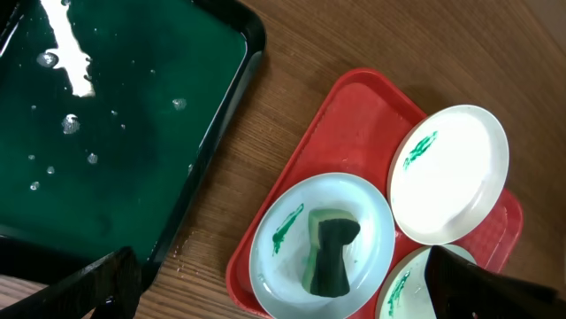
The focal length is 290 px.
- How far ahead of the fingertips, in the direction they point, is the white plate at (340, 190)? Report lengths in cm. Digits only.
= 21.7
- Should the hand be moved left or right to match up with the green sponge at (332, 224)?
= right
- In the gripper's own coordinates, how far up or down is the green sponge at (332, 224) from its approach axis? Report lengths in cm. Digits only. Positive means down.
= 12.4
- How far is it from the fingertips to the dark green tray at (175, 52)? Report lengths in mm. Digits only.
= 234
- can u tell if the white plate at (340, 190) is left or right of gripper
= right
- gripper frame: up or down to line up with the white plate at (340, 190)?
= down
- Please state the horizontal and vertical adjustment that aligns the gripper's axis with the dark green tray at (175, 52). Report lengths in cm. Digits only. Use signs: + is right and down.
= (-9.9, -4.5)
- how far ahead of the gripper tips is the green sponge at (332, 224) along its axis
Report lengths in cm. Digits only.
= 17.4
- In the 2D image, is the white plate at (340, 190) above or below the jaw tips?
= above
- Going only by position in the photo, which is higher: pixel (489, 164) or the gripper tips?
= pixel (489, 164)
